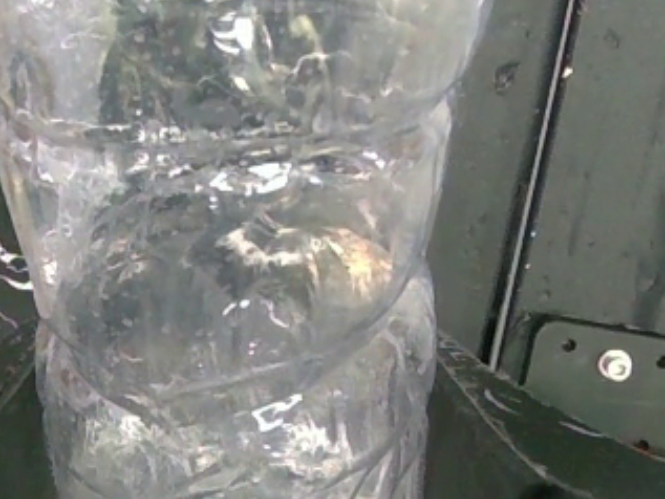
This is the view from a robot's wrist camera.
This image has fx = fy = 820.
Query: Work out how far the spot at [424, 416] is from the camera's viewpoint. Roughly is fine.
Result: ~11 centimeters
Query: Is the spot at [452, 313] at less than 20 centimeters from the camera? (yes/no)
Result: No
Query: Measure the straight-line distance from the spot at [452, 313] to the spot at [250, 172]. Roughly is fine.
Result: ~31 centimeters
